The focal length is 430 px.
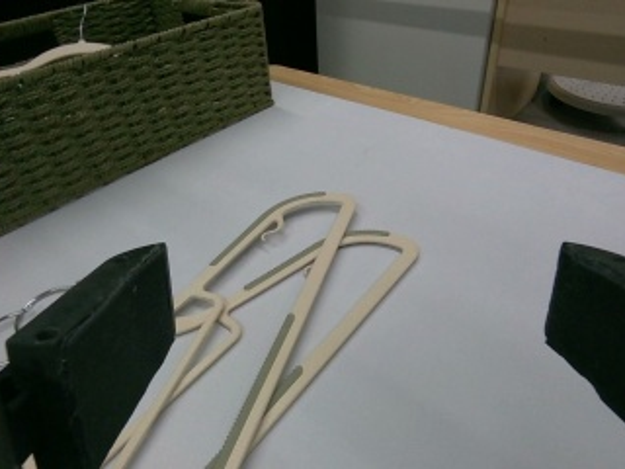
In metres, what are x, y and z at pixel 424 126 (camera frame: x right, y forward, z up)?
(0.127, 0.475, 0.122)

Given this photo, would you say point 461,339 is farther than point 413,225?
No

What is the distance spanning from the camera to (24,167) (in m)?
0.374

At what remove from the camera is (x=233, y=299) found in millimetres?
296

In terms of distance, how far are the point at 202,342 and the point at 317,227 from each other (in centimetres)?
13.4

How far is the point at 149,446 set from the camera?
22.5 centimetres

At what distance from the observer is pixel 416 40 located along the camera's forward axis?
1.461 metres

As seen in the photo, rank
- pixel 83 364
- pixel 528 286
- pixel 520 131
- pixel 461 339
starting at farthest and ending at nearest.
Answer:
1. pixel 520 131
2. pixel 528 286
3. pixel 461 339
4. pixel 83 364

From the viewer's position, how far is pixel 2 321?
304mm

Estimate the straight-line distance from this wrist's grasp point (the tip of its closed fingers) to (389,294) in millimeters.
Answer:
186

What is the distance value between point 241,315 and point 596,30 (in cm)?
136.7

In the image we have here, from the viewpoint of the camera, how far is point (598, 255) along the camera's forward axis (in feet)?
0.269

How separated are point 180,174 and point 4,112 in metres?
0.151

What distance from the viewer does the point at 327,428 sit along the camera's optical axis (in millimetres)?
222

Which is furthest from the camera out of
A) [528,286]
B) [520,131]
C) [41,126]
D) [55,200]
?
[520,131]

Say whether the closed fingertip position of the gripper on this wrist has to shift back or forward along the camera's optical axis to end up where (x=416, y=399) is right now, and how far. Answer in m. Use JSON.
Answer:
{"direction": "forward", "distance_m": 0.118}

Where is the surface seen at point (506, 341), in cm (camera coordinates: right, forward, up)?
(11.7, 25.2, -6.4)

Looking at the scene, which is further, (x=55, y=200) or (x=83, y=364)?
(x=55, y=200)

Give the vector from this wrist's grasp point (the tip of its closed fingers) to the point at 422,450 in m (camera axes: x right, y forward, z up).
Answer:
(0.044, 0.097, -0.101)

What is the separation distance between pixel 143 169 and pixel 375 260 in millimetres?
280

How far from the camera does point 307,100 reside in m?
0.558

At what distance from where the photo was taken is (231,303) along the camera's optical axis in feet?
0.966

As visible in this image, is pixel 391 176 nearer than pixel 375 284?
No

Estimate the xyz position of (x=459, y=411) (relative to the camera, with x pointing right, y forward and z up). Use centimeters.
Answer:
(7.8, 22.3, -9.4)

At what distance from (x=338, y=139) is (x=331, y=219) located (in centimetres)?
14.3

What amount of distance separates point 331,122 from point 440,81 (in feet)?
3.787

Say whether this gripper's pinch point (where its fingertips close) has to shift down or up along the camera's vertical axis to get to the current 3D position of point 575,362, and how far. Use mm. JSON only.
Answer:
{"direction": "down", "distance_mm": 20}
